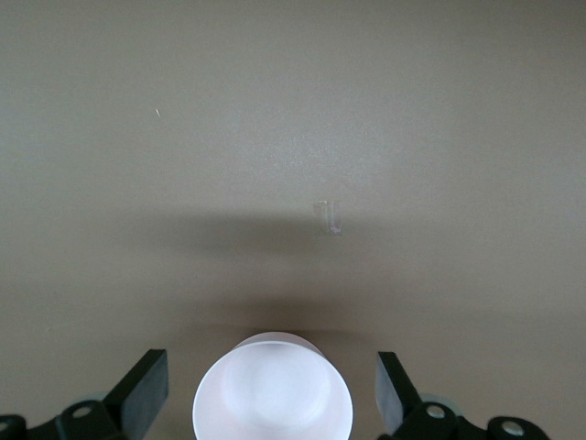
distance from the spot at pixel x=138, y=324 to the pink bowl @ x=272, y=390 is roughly 5.0 inches
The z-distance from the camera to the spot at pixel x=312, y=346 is 11.3 inches.
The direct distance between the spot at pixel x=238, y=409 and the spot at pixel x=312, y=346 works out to 3.5 inches.
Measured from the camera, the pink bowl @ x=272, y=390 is 12.1 inches away.
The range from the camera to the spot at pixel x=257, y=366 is 11.9 inches.
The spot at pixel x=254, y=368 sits 11.9 inches from the camera.
